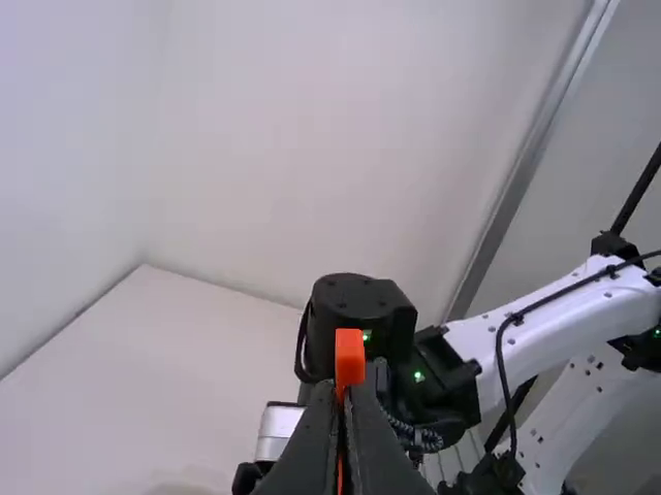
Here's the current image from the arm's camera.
* **the spot at [80, 39] depth (from camera):** 58.3cm
* **est. distance the spot at [80, 39] to the spot at [475, 208]:** 80.0cm
* **lens-to-spot at [484, 258] distance:** 92.9cm
* **depth order the spot at [475, 208] vs the spot at [396, 477] - farther:** The spot at [475, 208]
* **camera-to-spot at [548, 172] distance:** 85.5cm
